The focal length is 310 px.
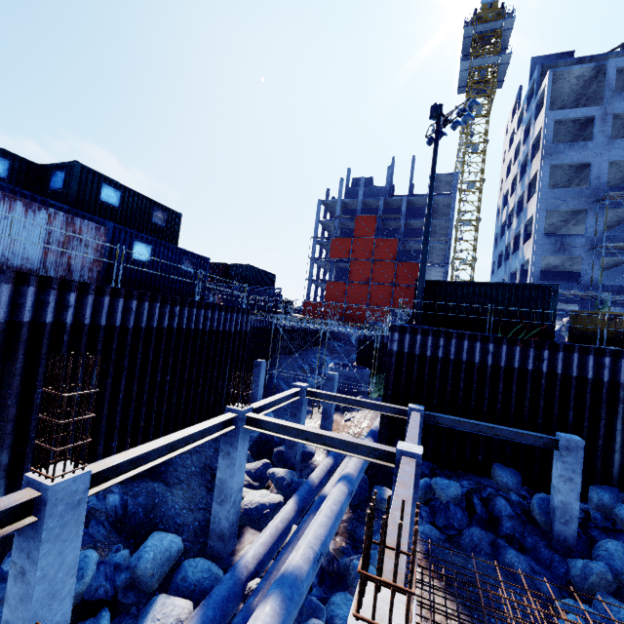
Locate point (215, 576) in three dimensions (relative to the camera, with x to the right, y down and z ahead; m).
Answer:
(-2.43, 6.69, 7.88)

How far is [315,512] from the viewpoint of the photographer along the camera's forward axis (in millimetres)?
9828

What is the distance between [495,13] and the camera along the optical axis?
38438mm

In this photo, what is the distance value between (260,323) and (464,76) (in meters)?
43.3

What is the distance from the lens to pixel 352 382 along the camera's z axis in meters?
24.2

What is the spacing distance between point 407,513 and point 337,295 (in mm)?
50991

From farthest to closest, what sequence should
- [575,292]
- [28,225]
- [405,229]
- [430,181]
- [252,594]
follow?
[405,229]
[575,292]
[430,181]
[28,225]
[252,594]

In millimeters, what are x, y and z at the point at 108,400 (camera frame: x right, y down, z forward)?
(-6679, 2899, 10250)

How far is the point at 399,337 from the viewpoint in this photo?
49.3ft

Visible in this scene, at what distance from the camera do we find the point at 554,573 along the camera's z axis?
382 inches

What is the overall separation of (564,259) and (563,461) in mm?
25539

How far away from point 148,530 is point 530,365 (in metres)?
15.3

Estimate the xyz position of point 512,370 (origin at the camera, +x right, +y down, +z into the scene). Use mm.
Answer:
(8539, 2514, 13297)

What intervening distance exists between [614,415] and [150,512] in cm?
1717

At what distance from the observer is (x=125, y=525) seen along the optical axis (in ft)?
31.7

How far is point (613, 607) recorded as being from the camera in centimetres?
843

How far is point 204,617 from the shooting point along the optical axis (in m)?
6.38

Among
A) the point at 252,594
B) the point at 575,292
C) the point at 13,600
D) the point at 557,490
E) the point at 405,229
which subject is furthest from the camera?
the point at 405,229

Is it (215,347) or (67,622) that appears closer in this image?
(67,622)

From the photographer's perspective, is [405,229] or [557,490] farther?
[405,229]

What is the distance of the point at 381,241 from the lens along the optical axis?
53688mm

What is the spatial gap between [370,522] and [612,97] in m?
38.7
